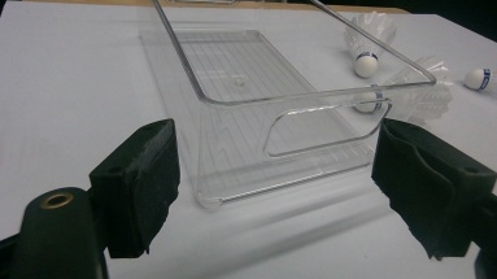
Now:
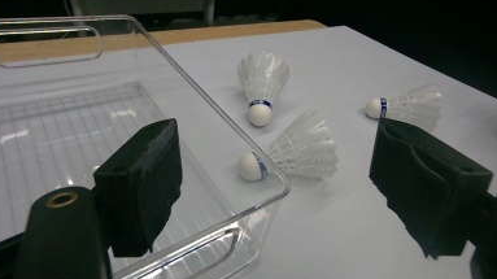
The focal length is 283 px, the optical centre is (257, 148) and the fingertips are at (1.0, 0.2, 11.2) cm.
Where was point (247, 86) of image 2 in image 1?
[353, 44]
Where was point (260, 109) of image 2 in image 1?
[368, 61]
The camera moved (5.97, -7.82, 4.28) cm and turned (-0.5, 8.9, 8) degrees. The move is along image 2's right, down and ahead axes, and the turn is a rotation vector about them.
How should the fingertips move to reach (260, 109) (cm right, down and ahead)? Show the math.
Same point in image 1: (368, 61)
Lens distortion: small
With the camera's turn undone = (368, 61) rotated by (0.5, -8.9, -8) degrees = (308, 51)
Shift in y = 51 - 109 = -58 px
Pixels from centre = 51 - 148 = -97 px
Depth = (focal length × move down - pixels from centre × move ahead) / shift = (283 × (-7.82) - (-97) × 4.28) / (-58) = (-2213.06 - (-415.16)) / (-58) = -1797.9 / (-58) = 31.0 cm
Right of the camera = (x - centre x) × depth / focal length = (260 - 257) × 31.0 / 283 = 0.3 cm
Down from the camera = (y - centre y) × depth / focal length = (109 - 148) × 31.0 / 283 = -4.3 cm
From the fingertips = (right, down, depth) - fingertips = (0.3, -4.3, 31.0) - (1.0, 0.2, 11.2) = (-0.7, -4.5, 19.8) cm
Would closing now pinch that exact spot? no
